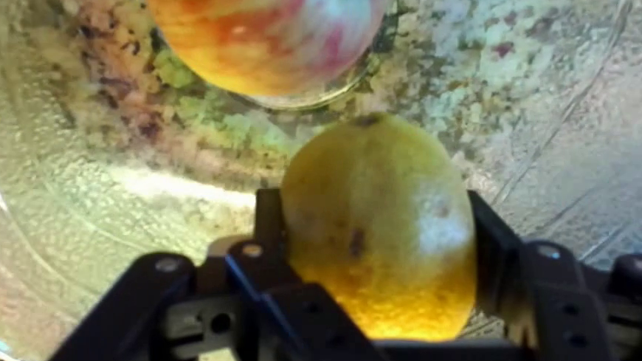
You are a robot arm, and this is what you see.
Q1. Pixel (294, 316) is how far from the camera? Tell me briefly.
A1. Close to 9.4cm.

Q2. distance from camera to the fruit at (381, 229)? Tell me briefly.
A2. Approximately 13.3cm.

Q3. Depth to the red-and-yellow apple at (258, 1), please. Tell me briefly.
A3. The camera is 14.5cm from the red-and-yellow apple at (258, 1).

